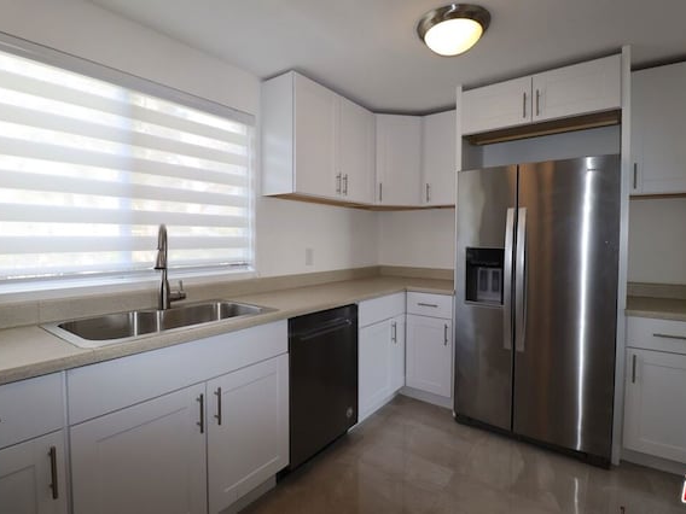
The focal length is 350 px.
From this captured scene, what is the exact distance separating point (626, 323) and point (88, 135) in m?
2.91

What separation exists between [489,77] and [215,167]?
1.87 meters

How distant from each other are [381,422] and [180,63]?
2.56m

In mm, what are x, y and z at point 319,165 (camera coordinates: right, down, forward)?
(-154, -608, 2356)

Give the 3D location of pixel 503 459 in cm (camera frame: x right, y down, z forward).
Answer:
(94, 119, 203)

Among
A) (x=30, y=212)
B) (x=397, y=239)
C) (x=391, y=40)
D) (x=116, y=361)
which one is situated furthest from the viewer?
(x=397, y=239)

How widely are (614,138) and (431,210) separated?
4.59 ft

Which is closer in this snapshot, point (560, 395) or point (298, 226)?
point (560, 395)

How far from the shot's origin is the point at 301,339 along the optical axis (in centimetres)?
187

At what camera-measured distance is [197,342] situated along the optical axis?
1.43m

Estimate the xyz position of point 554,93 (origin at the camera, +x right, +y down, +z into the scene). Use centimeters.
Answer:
(128, -99, 208)

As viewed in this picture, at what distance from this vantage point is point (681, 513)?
1.60 m

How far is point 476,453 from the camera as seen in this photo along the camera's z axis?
82.5 inches

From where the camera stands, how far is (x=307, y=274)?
2.74 meters

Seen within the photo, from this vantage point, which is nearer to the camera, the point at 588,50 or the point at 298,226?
the point at 588,50

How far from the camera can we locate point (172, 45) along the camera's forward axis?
75.7 inches

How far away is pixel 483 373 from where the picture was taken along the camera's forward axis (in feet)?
7.44

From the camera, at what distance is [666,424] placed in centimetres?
185

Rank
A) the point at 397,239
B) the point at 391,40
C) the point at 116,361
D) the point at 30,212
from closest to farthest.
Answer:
the point at 116,361
the point at 30,212
the point at 391,40
the point at 397,239

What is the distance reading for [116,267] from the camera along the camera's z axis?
5.80 feet

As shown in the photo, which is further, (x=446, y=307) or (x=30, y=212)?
(x=446, y=307)

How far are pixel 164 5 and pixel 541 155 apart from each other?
2501 millimetres

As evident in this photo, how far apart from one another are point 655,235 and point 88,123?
3.33 meters
